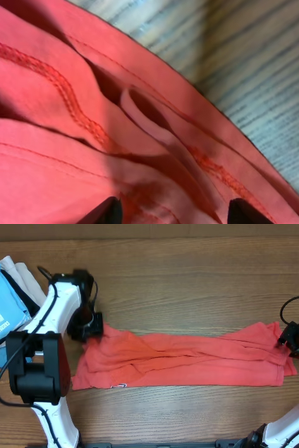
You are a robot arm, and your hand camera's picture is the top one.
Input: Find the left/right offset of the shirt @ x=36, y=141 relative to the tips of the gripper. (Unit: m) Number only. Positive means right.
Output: -0.068
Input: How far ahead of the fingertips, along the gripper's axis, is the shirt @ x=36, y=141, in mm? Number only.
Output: 26
